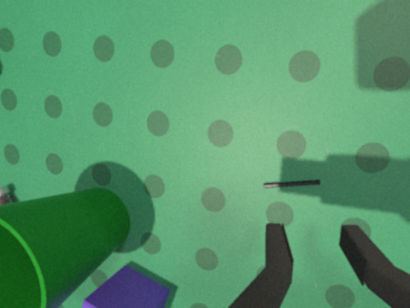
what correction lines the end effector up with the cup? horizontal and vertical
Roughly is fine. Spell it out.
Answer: left by one hundred thirty-four millimetres / down by nineteen millimetres
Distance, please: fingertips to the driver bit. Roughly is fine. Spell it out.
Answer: fifty-five millimetres
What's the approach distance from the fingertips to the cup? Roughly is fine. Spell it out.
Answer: nineteen millimetres
